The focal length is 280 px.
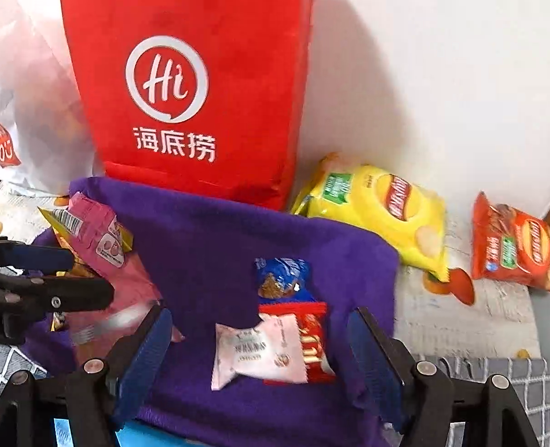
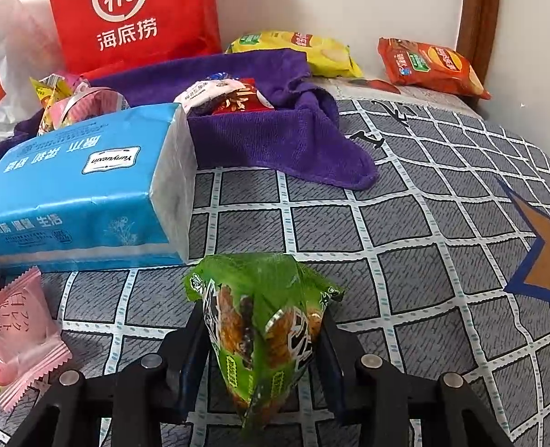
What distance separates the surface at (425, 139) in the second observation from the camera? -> About 224 mm.
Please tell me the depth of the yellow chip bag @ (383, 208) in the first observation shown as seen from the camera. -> About 286 mm.
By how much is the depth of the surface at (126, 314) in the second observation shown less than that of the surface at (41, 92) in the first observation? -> 94 mm.
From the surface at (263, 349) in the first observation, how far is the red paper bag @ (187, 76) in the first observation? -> About 217 mm.
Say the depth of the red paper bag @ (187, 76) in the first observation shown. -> About 198 mm.
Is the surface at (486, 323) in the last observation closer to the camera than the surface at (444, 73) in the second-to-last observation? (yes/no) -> Yes.
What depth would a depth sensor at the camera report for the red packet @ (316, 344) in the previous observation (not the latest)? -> About 196 mm.
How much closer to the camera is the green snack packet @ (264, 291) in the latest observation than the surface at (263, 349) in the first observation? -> 107 mm.
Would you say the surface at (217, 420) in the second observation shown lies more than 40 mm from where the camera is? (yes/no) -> Yes.
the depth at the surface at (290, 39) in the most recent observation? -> About 343 mm.
